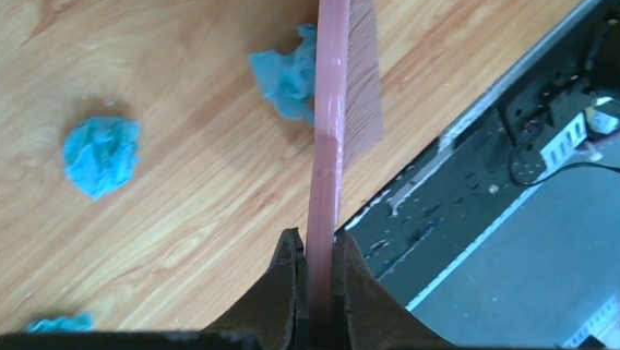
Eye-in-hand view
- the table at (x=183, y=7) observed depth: 209 mm
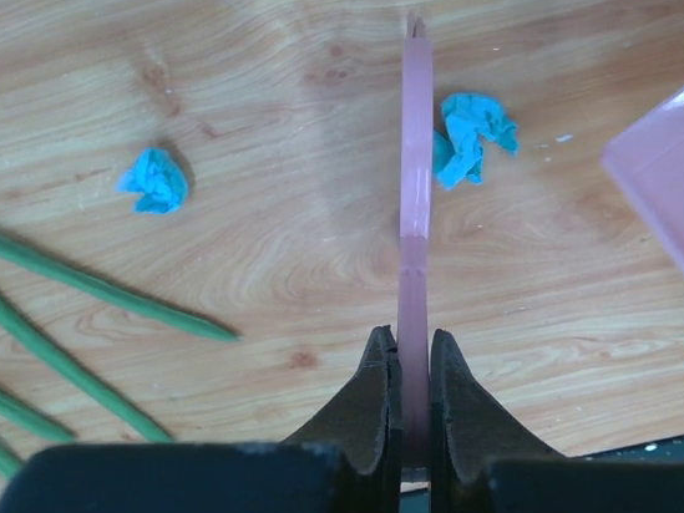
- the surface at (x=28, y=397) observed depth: 364 mm
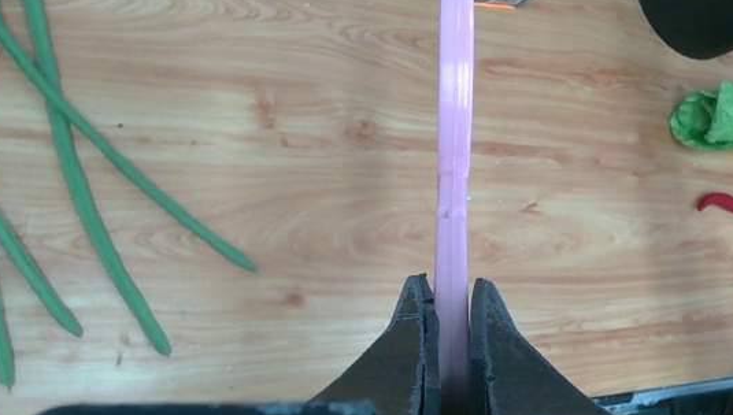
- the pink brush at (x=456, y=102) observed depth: 168 mm
